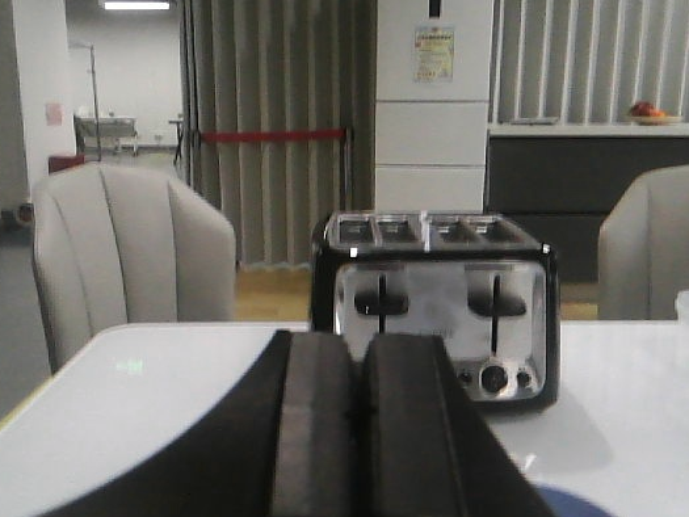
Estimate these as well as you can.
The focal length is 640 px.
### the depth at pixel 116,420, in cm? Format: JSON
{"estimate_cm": 66.6}

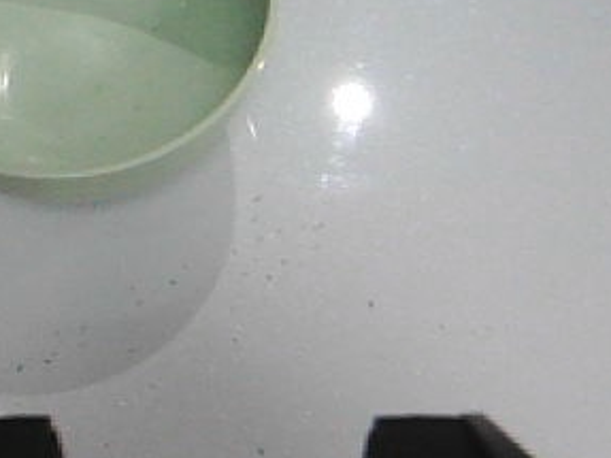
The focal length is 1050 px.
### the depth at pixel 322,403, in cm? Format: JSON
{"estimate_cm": 33.5}

